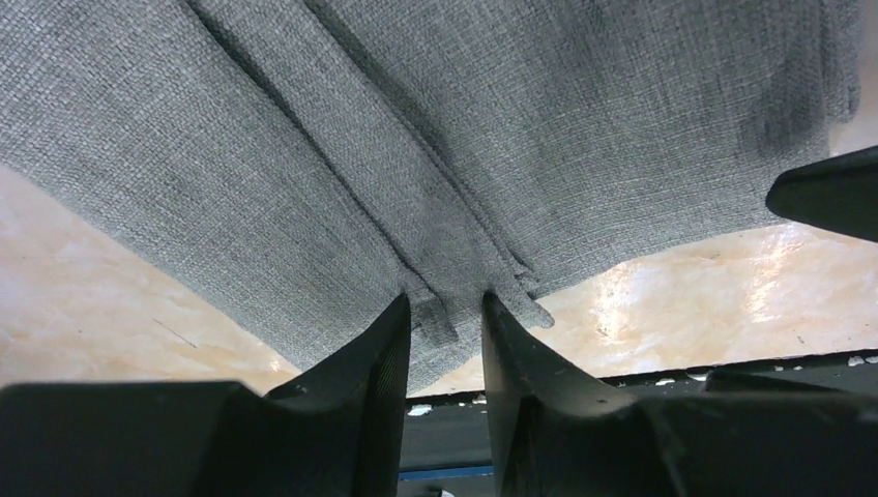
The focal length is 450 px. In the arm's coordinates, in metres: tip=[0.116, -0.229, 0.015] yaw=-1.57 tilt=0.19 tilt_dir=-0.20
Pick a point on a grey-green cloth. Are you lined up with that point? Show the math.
Grey-green cloth: at (337, 152)
Spot straight below the gripper: (446, 301)
Offset right in the picture ≈ -0.028 m
Offset up in the picture ≈ 0.056 m
Picture right, in the arm's axes = (cos(yaw), sin(yaw)) = (cos(-1.57), sin(-1.57)) = (0.001, -1.000)
Picture up, in the arm's axes = (-sin(yaw), cos(yaw)) = (1.000, 0.001)
Move = offset right · picture right + offset up · picture up = -0.028 · (0.001, -1.000) + 0.056 · (1.000, 0.001) = (0.056, 0.028) m
New position = tip + move = (0.116, -0.229) + (0.056, 0.028) = (0.172, -0.201) m
Length of the move = √(0.056² + 0.028²) = 0.063 m
Lined up (within 0.02 m)? 0.063 ≥ 0.02, so no
